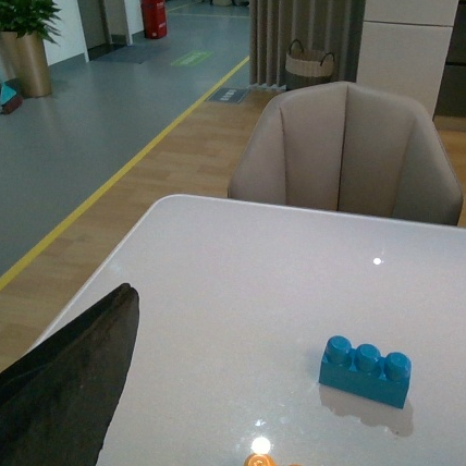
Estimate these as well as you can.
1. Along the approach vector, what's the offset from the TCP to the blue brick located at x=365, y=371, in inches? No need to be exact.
~9 in
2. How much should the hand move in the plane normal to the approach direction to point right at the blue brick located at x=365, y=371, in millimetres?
Right 86 mm, then down 303 mm
